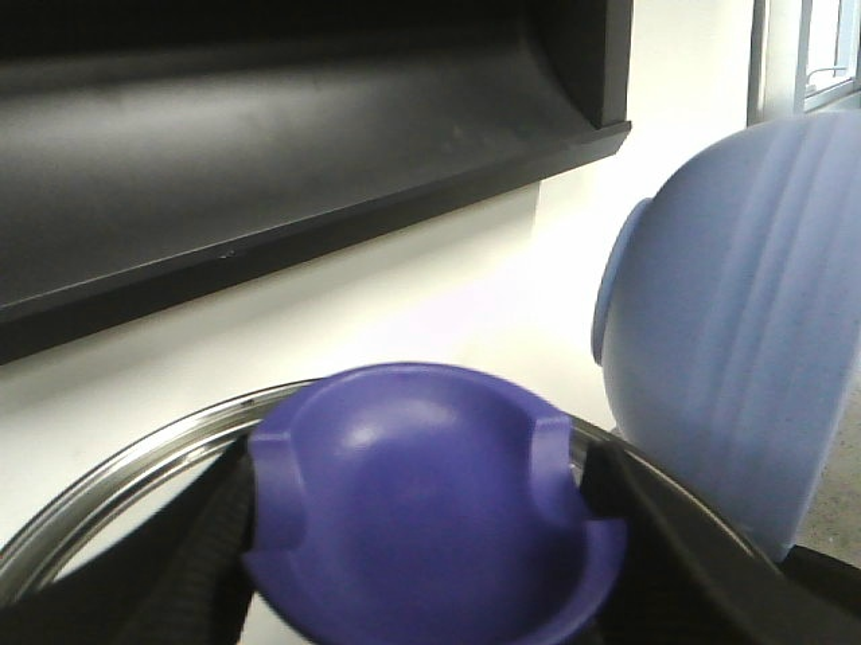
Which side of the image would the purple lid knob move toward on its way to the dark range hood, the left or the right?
Left.
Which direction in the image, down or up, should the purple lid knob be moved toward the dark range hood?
Up.
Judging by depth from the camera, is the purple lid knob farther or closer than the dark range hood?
Closer.
